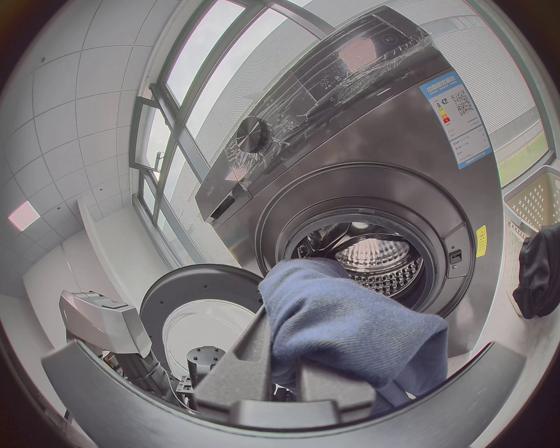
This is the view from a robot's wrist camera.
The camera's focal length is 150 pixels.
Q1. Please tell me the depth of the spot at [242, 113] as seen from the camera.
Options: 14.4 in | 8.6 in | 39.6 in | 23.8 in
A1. 39.6 in

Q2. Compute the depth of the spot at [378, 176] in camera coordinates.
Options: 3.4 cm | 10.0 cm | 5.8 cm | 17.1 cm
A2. 17.1 cm

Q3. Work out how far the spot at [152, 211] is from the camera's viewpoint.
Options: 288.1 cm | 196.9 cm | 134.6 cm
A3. 288.1 cm

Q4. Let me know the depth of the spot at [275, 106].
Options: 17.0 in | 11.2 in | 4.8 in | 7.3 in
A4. 7.3 in

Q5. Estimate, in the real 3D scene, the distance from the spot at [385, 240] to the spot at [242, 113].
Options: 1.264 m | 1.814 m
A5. 1.264 m

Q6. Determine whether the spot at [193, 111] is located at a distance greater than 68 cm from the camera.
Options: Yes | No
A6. Yes

